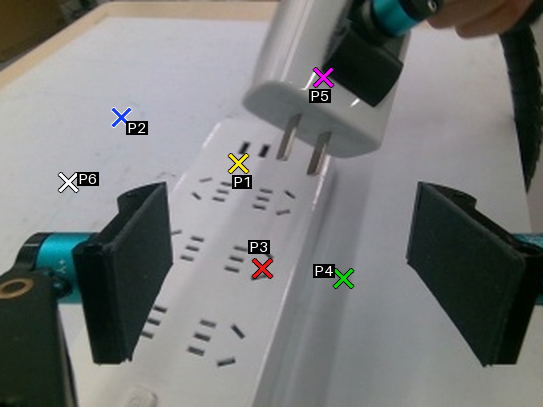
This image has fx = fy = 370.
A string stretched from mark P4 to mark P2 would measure 253 mm.
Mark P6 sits 282 mm from the camera.
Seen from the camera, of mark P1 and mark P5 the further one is mark P1.
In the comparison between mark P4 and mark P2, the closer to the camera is mark P4.
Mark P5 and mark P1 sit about 124 mm from each other.
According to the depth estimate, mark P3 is 182 mm from the camera.
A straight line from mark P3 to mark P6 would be 190 mm long.
